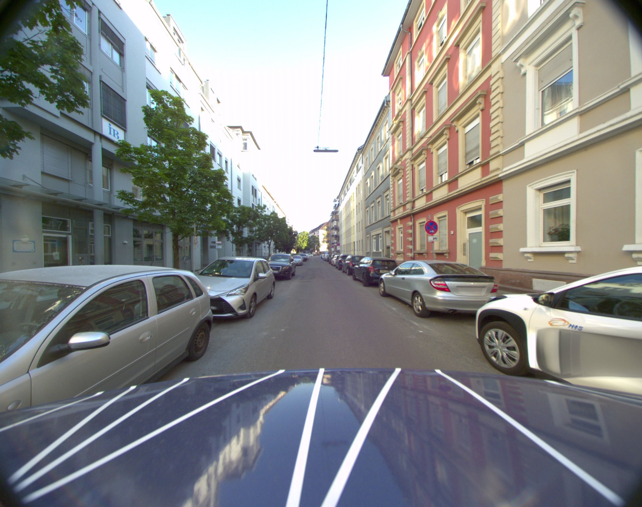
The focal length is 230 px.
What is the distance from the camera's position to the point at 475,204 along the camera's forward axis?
372 inches

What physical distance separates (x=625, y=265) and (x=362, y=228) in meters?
25.7

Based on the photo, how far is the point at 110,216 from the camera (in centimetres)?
1083

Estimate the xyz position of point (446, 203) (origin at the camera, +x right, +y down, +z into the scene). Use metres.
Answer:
(6.35, -2.66, 11.49)

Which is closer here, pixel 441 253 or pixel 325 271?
pixel 441 253

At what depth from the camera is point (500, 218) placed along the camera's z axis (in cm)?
811

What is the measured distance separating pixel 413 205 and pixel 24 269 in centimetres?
1851

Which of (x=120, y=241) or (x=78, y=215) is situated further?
(x=120, y=241)

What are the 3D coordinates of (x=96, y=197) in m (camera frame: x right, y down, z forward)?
(-9.56, -2.47, 9.55)

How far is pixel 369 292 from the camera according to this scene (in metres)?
9.84

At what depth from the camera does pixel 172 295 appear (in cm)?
299

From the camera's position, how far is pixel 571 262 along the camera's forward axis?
19.3 ft

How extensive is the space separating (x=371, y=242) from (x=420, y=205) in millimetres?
13100

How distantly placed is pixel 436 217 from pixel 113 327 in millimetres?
13596

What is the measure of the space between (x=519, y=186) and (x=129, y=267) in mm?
17648

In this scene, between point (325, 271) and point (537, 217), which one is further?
point (325, 271)

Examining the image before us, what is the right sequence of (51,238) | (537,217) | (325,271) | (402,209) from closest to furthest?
1. (537,217)
2. (51,238)
3. (402,209)
4. (325,271)

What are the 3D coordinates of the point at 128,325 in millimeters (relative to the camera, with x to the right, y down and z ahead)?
(-2005, 717, 2337)

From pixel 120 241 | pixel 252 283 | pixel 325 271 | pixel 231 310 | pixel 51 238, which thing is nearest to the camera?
pixel 231 310

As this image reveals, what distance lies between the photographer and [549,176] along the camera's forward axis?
256 inches

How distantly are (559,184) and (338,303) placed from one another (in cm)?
712

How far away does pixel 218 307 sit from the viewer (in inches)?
191

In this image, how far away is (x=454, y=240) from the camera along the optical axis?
1095cm
